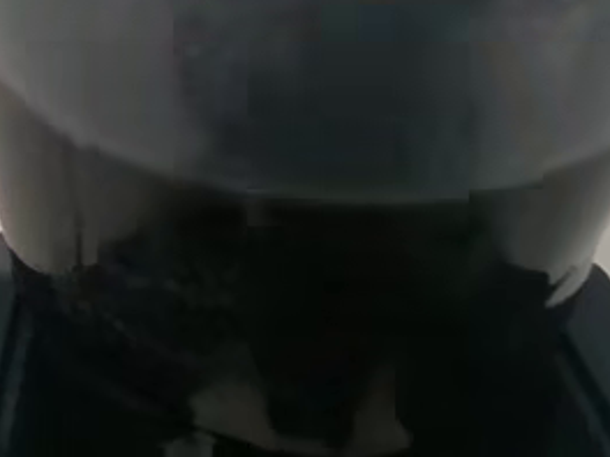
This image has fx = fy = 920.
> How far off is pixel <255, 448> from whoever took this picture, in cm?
Approximately 6.8 cm.
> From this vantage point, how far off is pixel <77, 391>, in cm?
Approximately 7.1 cm.
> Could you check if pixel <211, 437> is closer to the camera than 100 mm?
Yes.
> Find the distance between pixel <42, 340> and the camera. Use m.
Approximately 0.071 m.
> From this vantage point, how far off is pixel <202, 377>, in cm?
Approximately 6.4 cm.
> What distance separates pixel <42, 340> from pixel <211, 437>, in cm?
Approximately 1.5 cm.
